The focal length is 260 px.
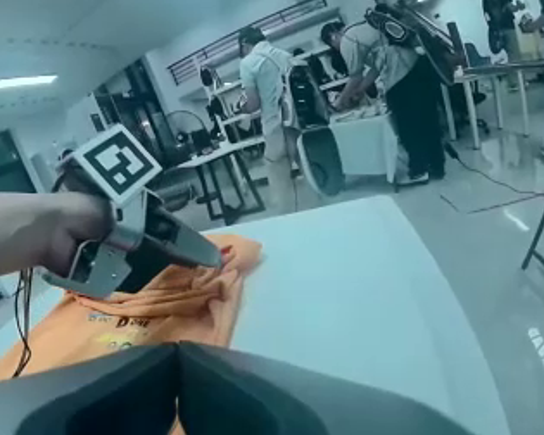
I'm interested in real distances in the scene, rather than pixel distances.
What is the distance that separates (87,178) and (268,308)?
0.831 ft

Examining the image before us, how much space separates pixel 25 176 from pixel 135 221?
519.4cm

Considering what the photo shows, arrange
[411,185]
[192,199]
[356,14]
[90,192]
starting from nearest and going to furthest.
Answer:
[90,192] < [411,185] < [356,14] < [192,199]

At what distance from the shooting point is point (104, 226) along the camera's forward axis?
0.644ft

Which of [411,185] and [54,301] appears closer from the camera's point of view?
[54,301]

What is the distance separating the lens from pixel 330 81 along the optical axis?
9.832 ft

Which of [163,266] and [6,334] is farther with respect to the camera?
[6,334]

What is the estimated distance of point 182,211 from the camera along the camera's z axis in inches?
145.68

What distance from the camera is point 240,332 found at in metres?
0.289

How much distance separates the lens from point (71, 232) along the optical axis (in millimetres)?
181

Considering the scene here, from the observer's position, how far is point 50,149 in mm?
3261

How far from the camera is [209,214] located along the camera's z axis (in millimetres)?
2928

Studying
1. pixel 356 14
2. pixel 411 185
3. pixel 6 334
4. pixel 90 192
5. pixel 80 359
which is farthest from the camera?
pixel 356 14

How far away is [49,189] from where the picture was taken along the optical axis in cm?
334.8

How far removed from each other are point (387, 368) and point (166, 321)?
0.256 metres

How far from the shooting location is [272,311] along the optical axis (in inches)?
12.31

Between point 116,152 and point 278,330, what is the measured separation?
0.250 metres

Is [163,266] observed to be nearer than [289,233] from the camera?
Yes

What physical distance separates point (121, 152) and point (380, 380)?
0.301 meters

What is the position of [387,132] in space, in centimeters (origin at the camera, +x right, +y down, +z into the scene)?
(94.2, -65.8, 209.3)

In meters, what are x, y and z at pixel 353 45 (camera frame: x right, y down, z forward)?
(0.691, -1.273, 1.861)

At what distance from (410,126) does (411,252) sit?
217.3cm

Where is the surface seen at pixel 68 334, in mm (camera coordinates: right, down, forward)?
(-314, 198, 310)
